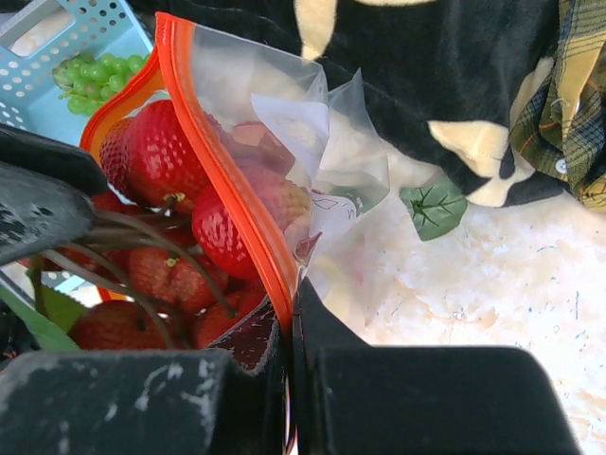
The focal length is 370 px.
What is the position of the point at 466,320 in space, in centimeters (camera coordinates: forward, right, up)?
(34.5, 15.3, -8.4)

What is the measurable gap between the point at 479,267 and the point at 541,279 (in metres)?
0.05

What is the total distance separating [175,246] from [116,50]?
1.481ft

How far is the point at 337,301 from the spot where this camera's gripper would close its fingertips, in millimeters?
230

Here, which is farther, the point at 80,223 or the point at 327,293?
the point at 327,293

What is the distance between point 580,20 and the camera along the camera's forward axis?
0.21 metres

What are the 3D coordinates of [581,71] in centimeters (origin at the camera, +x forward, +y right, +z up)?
(20.0, 15.2, 8.7)

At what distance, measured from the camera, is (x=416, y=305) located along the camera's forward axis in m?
0.35

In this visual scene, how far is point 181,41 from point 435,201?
11.68 inches

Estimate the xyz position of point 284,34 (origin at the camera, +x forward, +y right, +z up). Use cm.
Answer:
(33.2, -1.7, 17.6)

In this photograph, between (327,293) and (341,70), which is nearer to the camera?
(341,70)

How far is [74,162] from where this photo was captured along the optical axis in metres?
0.10

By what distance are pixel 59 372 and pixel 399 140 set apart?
323 mm

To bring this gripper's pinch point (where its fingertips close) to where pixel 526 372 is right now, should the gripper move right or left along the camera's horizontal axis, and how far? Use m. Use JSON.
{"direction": "right", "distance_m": 0.024}

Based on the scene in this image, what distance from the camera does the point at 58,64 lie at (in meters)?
0.45

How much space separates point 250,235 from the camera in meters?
0.10

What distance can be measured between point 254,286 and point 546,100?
0.26 metres

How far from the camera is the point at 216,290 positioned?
4.80 inches

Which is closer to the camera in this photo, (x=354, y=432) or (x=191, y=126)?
(x=354, y=432)

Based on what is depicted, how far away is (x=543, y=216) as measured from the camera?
1.125 ft

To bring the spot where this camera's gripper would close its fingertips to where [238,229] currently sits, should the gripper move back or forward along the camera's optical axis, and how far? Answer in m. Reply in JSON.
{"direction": "back", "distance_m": 0.039}

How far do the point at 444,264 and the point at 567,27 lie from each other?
0.21 m

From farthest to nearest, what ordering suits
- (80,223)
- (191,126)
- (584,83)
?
(584,83) → (191,126) → (80,223)

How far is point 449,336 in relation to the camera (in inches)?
13.62

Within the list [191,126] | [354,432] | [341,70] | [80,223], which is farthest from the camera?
[341,70]

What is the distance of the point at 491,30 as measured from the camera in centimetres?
24.6

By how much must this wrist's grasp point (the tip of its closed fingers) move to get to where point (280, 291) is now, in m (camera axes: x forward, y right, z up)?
(-0.045, -0.002, 0.003)
